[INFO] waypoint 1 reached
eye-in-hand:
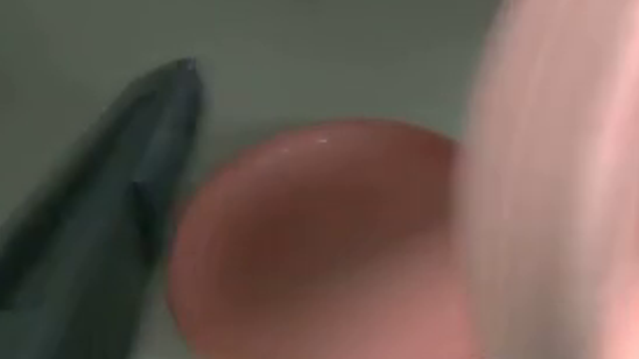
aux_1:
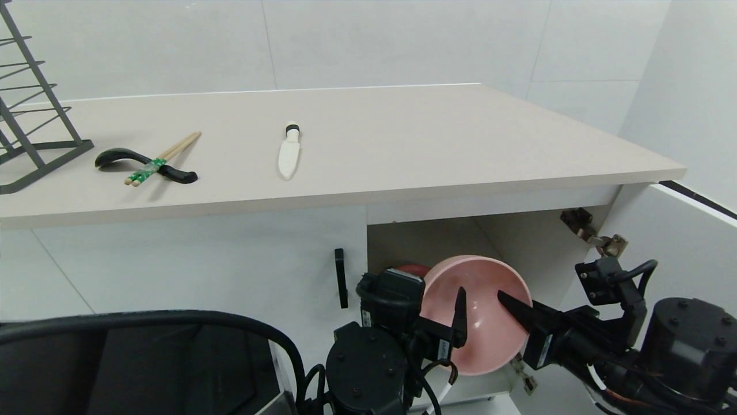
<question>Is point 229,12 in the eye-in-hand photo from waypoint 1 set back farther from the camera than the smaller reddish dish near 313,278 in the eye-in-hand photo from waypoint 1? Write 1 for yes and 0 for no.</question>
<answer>1</answer>
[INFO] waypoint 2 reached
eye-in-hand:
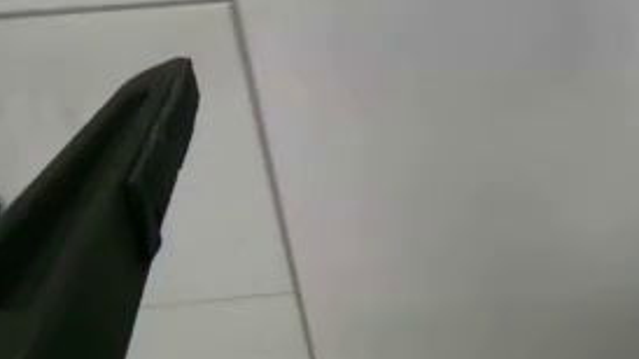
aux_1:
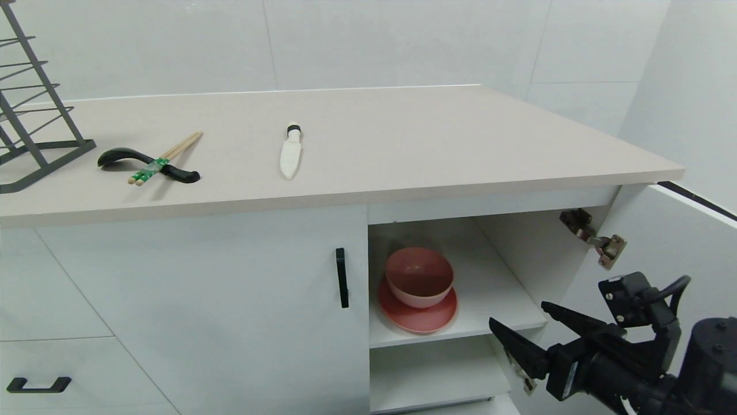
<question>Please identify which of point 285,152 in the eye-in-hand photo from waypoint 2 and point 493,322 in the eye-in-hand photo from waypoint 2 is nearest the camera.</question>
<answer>Should be point 285,152 in the eye-in-hand photo from waypoint 2.</answer>
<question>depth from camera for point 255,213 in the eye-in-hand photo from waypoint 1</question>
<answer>Its depth is about 37.2 centimeters.</answer>
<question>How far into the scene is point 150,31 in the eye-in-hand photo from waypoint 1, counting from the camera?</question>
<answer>Around 50.4 centimeters.</answer>
